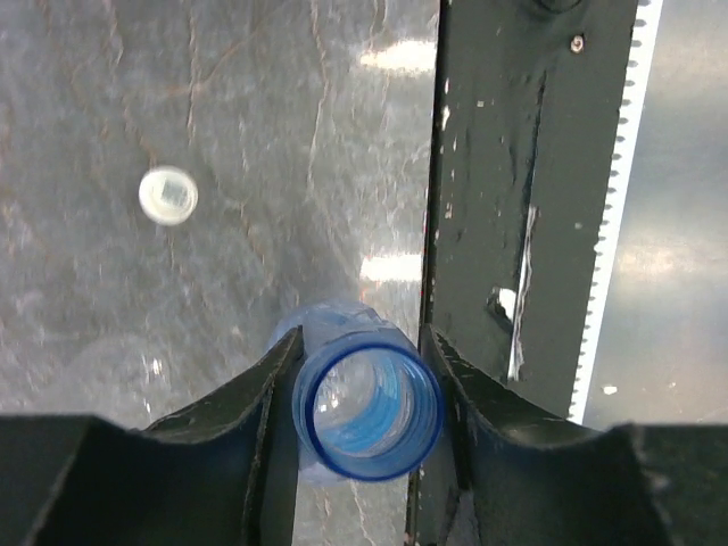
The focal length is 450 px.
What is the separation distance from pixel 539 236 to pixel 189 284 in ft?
0.755

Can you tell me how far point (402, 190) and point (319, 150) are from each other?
0.185 feet

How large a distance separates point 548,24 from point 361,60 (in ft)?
0.363

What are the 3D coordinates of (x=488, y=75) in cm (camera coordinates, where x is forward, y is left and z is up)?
(26.2, -7.0, 11.8)

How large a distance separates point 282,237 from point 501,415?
22.5 centimetres

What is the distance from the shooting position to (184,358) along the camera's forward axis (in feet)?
0.980

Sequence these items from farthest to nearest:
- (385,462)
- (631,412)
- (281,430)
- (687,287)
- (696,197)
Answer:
(631,412)
(687,287)
(696,197)
(385,462)
(281,430)

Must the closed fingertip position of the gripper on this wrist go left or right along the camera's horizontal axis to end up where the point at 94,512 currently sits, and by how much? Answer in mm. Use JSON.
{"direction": "left", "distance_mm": 20}

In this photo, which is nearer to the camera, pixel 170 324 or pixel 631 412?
pixel 170 324

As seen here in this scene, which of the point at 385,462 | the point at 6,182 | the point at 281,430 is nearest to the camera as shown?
the point at 281,430

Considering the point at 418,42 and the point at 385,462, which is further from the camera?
the point at 418,42

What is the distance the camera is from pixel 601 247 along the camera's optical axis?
0.998ft

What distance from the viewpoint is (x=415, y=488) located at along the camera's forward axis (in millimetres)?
358

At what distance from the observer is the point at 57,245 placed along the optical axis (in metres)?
0.266

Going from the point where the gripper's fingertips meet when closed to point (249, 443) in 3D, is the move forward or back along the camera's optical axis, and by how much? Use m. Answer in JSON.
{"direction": "back", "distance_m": 0.082}

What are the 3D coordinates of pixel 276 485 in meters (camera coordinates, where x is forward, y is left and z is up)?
(0.086, 0.018, -0.041)

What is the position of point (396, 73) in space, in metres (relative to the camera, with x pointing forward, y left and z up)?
(0.257, -0.015, 0.117)

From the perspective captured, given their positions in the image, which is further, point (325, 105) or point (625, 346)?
point (625, 346)

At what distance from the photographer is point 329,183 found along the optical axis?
273 mm

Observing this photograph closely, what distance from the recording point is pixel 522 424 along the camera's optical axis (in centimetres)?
6.8

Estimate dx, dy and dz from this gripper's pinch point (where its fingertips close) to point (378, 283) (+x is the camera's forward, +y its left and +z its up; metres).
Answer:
(0.148, -0.007, 0.012)

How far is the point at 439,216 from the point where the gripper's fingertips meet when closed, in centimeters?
15.5

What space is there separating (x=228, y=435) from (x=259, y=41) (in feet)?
0.788

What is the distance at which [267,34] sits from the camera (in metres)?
0.243

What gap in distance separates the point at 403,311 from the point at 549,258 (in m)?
0.105

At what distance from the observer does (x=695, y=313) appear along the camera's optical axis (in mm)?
330

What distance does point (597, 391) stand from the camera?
34.3 centimetres
